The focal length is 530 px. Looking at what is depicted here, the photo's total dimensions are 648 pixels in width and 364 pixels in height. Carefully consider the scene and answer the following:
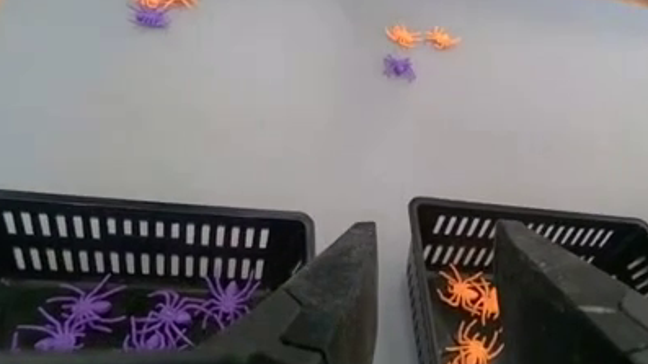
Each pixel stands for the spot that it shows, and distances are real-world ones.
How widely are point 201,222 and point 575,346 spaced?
21.2 cm

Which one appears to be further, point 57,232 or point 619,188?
point 619,188

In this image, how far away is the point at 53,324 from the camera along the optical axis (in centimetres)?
26.3

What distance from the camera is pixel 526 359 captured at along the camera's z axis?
0.282 ft

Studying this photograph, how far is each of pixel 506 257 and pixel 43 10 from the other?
1.367 ft

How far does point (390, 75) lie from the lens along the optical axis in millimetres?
434

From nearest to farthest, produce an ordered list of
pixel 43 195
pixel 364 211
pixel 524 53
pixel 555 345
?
1. pixel 555 345
2. pixel 43 195
3. pixel 364 211
4. pixel 524 53

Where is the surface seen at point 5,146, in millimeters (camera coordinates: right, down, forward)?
(-182, -21, 328)

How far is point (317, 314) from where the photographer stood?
68mm

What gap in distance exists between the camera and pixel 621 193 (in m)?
0.397

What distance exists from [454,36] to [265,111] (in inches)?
8.49

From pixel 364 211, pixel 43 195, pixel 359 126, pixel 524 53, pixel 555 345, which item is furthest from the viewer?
pixel 524 53

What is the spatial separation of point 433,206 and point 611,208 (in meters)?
0.188

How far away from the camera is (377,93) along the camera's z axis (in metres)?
0.418

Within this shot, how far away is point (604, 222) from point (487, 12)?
30.5cm

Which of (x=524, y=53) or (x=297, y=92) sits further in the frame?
(x=524, y=53)

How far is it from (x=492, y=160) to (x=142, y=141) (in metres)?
0.246

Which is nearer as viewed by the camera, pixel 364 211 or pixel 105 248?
pixel 105 248

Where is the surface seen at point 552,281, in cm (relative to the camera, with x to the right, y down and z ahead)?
(3.4, 1.5, 7.5)

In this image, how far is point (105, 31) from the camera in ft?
1.326

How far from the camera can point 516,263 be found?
0.089m

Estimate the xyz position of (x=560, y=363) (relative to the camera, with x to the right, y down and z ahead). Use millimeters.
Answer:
(34, 26, 73)

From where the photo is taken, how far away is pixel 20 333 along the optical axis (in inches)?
10.21
